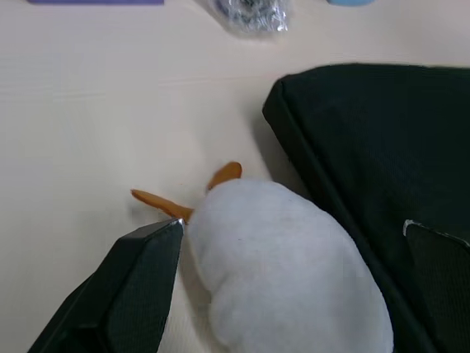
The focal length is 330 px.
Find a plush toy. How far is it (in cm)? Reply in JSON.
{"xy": [288, 280], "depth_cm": 11.0}
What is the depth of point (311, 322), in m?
0.105
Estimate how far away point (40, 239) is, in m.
0.139
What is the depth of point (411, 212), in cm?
13.8
